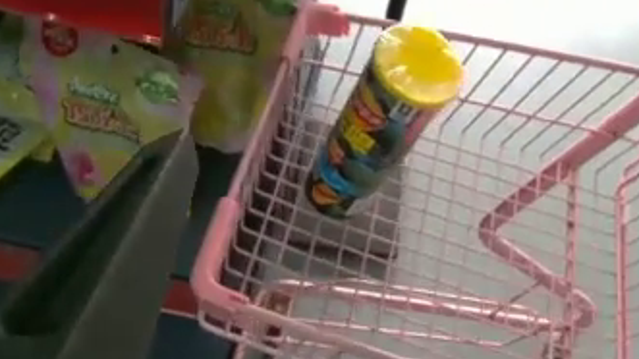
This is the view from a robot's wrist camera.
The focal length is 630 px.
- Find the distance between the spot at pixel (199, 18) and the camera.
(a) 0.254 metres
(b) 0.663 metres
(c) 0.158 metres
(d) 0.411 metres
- b
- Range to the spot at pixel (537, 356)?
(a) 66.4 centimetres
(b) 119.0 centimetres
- b
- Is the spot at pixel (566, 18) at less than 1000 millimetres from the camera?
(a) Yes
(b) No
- b
